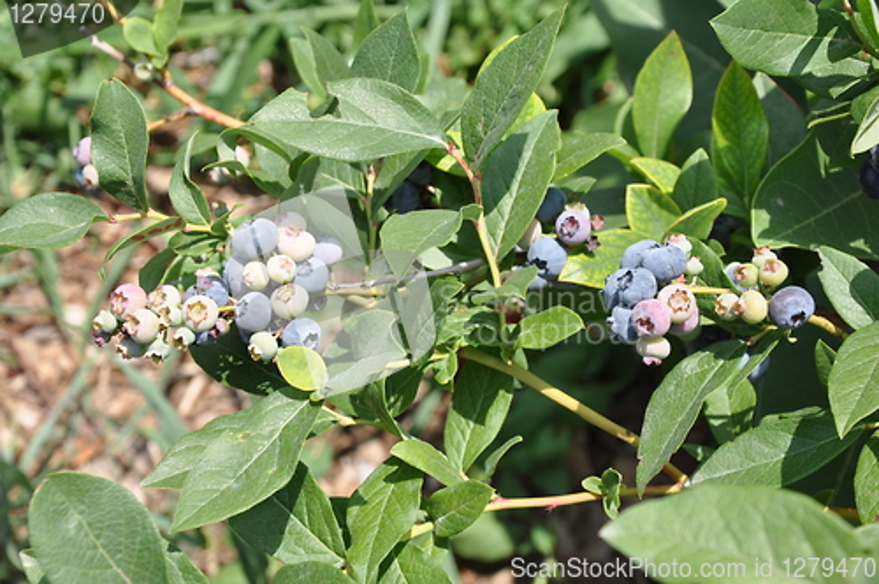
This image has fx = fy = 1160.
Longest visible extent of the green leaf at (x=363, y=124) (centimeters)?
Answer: Around 5.7 centimetres
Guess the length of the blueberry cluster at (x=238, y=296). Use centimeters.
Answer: Around 7.1 centimetres
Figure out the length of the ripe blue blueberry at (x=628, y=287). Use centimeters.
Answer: Around 1.5 centimetres
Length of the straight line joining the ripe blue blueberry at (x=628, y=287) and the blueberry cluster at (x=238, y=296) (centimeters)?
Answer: Around 10.7 centimetres
